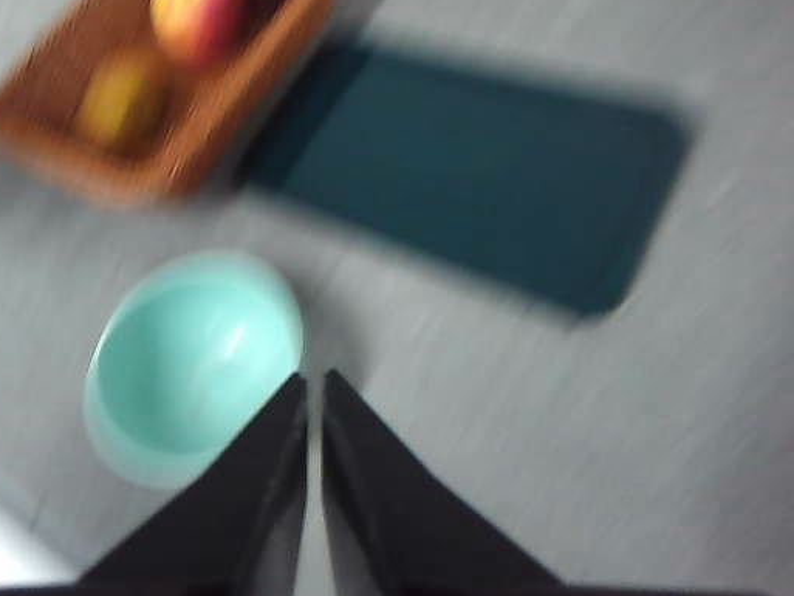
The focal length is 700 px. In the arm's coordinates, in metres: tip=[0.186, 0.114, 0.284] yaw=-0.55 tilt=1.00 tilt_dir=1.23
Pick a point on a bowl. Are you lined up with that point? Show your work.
Bowl: at (200, 344)
Where the gripper would land if lowered vertically: (477, 590)
Error right in the image ≈ -0.150 m
Error up in the image ≈ 0.137 m
Image right, in the arm's axes = (cos(yaw), sin(yaw)) = (cos(-0.55), sin(-0.55)) = (0.853, -0.523)
Image up, in the arm's axes = (-sin(yaw), cos(yaw)) = (0.523, 0.853)
Move = error right × image right + error up × image up = -0.150 × (0.853, -0.523) + 0.137 × (0.523, 0.853) = (-0.056, 0.195) m
Goal = tip + move = (0.186, 0.114) + (-0.056, 0.195) = (0.130, 0.309) m
Distance to move = √((-0.056)² + 0.195²) = 0.203 m
Lined up (within 0.02 m)? 0.203 ≥ 0.02, so no
